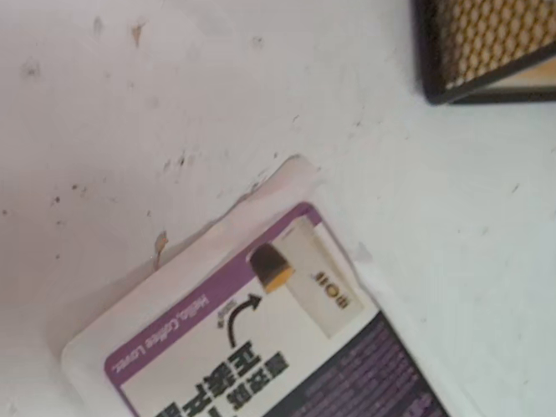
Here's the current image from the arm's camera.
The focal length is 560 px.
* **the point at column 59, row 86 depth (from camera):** 16 cm
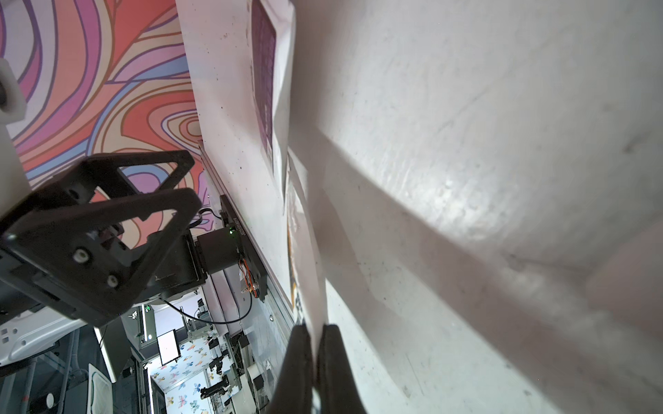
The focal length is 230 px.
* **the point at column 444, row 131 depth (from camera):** 7 cm
